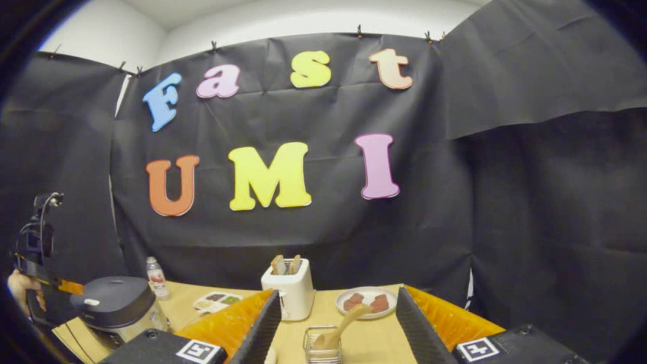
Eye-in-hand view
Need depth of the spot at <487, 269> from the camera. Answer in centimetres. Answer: 77.0 centimetres
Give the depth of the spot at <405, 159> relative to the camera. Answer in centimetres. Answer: 95.6 centimetres
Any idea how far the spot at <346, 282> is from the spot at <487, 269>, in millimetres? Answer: 637 millimetres
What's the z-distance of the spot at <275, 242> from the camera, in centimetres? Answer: 93.5 centimetres
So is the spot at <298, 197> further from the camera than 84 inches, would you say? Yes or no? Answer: no
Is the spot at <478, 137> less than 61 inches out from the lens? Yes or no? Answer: yes
